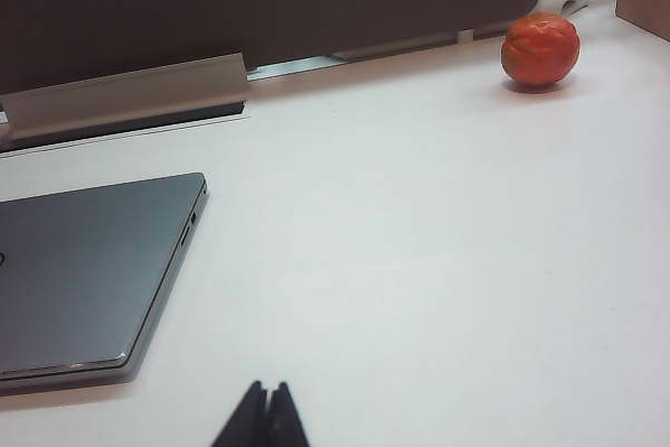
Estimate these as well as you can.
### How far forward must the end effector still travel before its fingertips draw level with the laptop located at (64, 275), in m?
0.224

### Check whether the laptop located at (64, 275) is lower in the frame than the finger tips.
no

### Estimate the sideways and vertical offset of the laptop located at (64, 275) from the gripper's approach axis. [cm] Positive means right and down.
[-18.0, 15.5]

